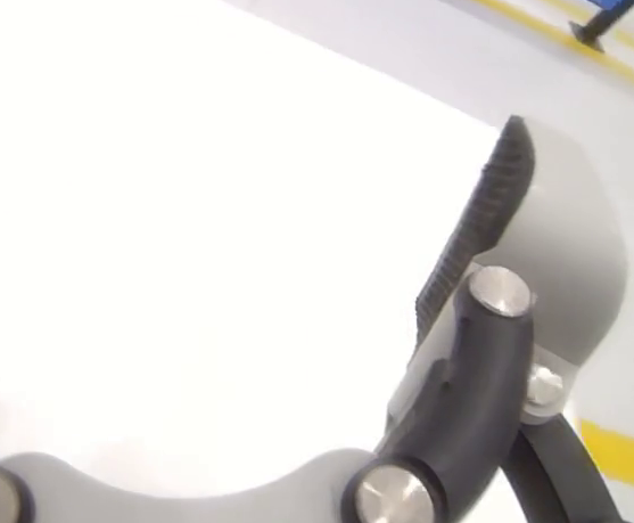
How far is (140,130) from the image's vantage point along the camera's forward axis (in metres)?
0.326

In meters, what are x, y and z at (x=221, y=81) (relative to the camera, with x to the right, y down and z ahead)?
(-0.068, -0.125, 0.370)

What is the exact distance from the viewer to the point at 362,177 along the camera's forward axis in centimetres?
39.5

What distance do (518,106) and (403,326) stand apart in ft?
5.222

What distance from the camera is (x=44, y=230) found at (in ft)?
0.903

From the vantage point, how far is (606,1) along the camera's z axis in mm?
2144

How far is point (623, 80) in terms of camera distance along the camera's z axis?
2.153 metres

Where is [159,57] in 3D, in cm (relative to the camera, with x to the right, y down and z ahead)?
(-10.9, -13.9, 35.2)

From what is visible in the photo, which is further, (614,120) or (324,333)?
(614,120)

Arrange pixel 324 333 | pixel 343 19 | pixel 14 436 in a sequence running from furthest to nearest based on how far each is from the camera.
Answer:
pixel 343 19 → pixel 324 333 → pixel 14 436

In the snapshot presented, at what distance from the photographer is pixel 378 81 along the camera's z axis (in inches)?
17.40

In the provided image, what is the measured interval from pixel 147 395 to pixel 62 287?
6.9cm

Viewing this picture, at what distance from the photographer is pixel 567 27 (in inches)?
84.24

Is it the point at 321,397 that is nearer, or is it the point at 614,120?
the point at 321,397

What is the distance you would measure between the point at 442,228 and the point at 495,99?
1467mm

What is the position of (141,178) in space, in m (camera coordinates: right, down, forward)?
(-0.105, -0.047, 0.314)

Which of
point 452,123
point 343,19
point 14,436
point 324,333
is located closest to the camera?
point 14,436

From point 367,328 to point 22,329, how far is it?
0.634ft

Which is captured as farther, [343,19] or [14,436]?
[343,19]

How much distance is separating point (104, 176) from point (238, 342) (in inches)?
4.77

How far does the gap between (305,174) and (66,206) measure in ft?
0.524

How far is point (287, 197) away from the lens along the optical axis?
35.9cm

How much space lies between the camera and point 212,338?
0.983 ft
